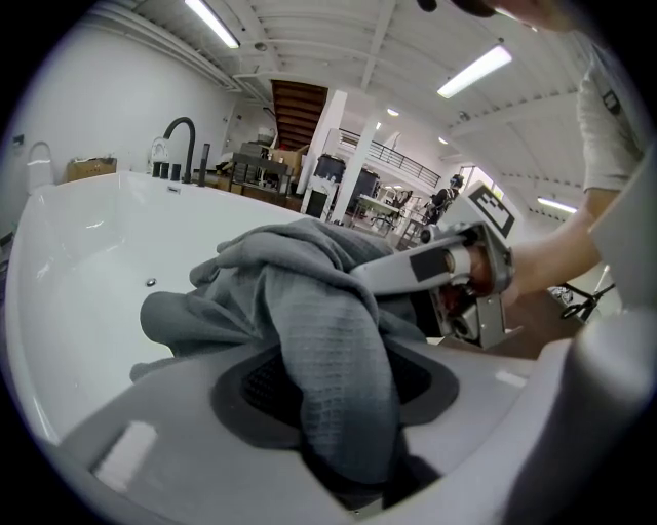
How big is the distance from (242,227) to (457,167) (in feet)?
34.03

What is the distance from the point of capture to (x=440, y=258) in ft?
0.33

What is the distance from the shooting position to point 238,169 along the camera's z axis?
8.228ft

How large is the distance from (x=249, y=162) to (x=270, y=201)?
2.676ft

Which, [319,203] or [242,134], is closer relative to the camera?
[319,203]

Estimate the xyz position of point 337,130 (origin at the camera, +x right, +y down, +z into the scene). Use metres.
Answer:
(0.147, -3.333, 3.247)

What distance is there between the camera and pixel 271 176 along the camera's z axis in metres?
2.78

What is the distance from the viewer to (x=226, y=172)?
322.1 centimetres

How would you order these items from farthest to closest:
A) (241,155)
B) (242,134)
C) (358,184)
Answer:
(242,134) → (358,184) → (241,155)

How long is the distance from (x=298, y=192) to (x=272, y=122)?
2.95 meters

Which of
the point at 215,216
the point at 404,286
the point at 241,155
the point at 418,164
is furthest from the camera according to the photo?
the point at 418,164

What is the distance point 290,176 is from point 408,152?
768.5 centimetres

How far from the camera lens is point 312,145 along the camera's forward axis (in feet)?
8.42

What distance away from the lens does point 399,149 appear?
22.118 ft

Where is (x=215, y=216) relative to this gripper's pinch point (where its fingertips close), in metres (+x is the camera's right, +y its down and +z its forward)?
(-0.488, -0.237, 0.428)

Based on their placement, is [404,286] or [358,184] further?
[358,184]

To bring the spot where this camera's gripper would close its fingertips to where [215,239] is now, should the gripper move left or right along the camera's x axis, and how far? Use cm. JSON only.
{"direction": "left", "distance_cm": 49.8}

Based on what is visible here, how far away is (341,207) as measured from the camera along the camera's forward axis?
9.271 ft

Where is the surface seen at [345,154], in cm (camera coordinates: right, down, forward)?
(72.9, -560.0, 711.9)

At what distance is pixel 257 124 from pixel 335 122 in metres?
2.34

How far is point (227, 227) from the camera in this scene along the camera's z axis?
551mm

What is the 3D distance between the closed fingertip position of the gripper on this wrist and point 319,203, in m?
2.50

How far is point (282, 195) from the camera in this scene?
2.70m

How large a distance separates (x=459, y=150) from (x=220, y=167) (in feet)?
18.67

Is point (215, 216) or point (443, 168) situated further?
point (443, 168)

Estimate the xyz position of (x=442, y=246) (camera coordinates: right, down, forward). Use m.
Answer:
(0.086, -0.011, 0.104)
